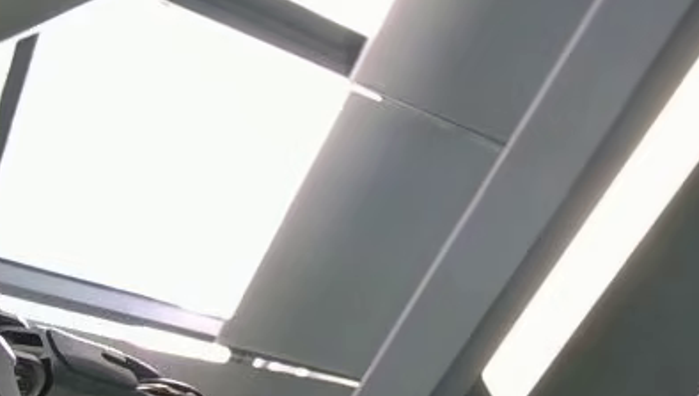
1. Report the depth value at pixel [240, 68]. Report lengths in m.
2.22 metres
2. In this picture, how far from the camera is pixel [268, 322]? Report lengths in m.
2.39 metres
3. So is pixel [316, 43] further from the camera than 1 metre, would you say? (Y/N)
Y
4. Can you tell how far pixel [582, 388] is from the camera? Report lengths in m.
2.23 metres
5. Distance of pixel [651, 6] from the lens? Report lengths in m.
2.26 metres
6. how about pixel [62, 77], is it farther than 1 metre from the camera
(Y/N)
Y
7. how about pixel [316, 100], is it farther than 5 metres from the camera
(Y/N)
N
